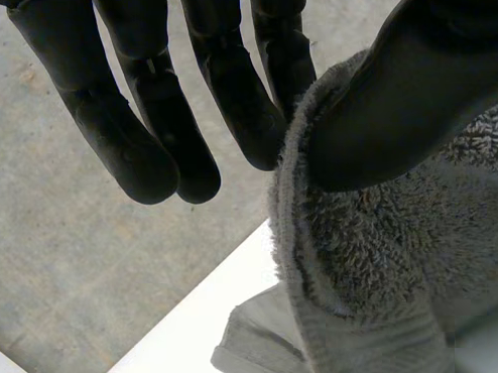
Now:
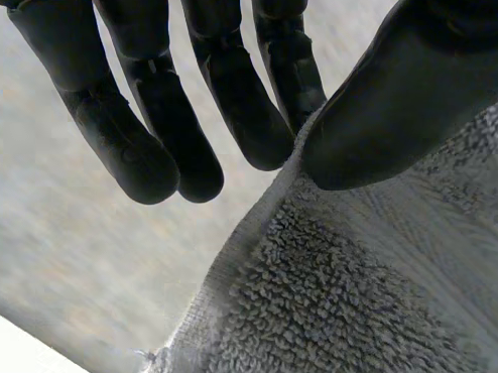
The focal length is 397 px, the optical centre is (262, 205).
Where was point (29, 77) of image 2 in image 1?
[3, 70]
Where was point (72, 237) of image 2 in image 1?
[32, 234]
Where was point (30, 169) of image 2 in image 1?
out of view
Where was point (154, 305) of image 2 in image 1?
[113, 313]
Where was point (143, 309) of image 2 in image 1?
[101, 317]
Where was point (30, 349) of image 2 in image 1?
out of view
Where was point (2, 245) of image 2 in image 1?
out of view
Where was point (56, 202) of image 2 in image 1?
[19, 197]
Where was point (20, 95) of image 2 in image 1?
out of view
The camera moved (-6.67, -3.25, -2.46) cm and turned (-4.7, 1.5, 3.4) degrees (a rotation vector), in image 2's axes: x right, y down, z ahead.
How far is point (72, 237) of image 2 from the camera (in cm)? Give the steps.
Same point in image 1: (32, 234)
Lens distortion: small
Without the rotation = (32, 234) rotated by (4.7, -1.5, -3.4) degrees = (20, 216)
Shift in x = 20 - 72 = -52 px
Pixels from centre = 20 - 262 = -242 px
Depth = (focal length × move right - pixels from centre × move ahead) / shift = (397 × (-6.67) - (-242) × (-2.46)) / (-52) = (-2647.99 - 595.32) / (-52) = -3243.31 / (-52) = 62.4 cm
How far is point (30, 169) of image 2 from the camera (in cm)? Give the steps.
Same point in image 1: out of view, so can't triangulate
Depth ≈ 58.2 cm
